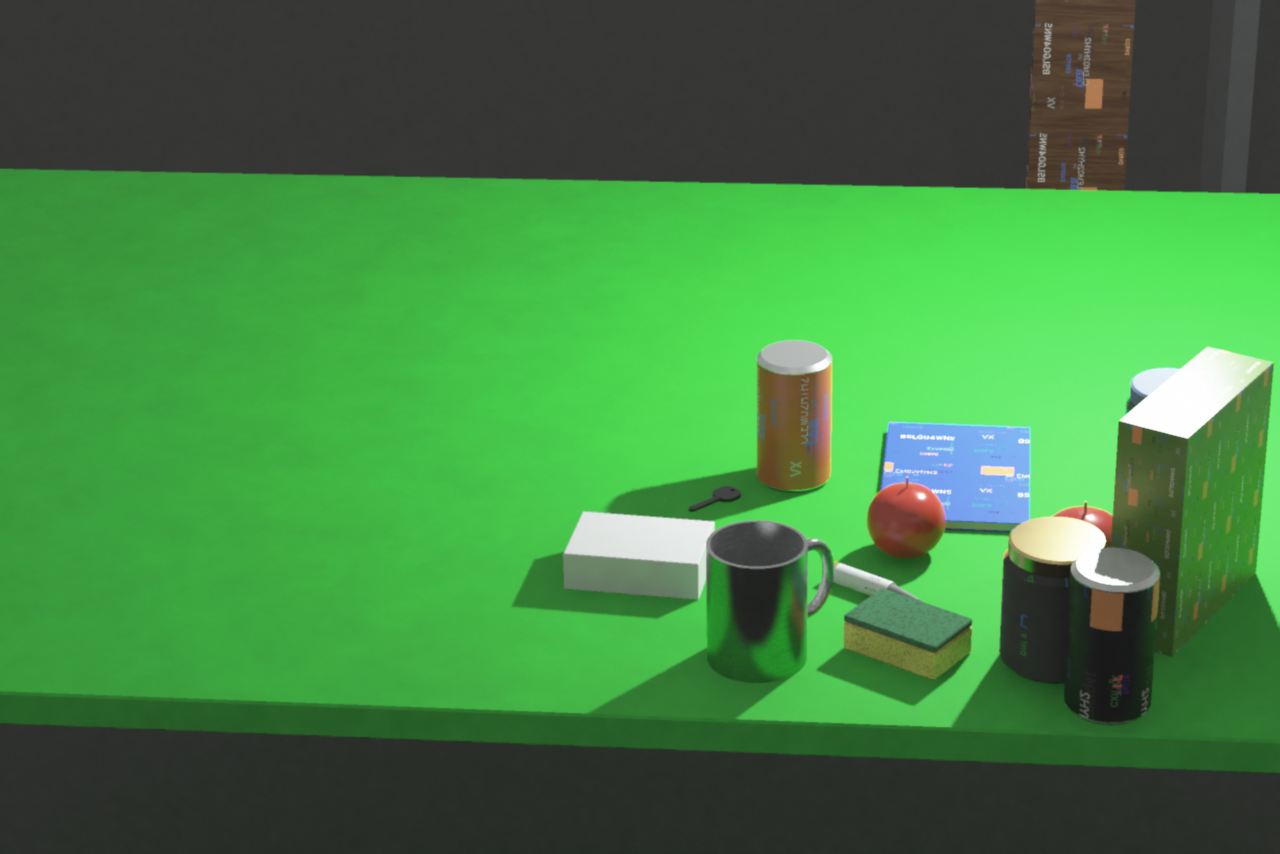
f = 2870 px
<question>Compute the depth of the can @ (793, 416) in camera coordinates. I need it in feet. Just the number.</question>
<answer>8.2</answer>
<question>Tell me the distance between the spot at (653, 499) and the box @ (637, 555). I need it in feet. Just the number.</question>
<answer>0.6</answer>
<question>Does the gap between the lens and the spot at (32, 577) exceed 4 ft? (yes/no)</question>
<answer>yes</answer>
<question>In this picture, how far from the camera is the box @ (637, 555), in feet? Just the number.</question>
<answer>7.8</answer>
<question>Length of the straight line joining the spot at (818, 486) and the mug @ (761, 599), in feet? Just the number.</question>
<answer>1.1</answer>
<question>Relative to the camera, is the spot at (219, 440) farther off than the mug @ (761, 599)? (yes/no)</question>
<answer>yes</answer>
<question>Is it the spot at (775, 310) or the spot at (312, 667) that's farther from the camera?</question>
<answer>spot at (775, 310)</answer>
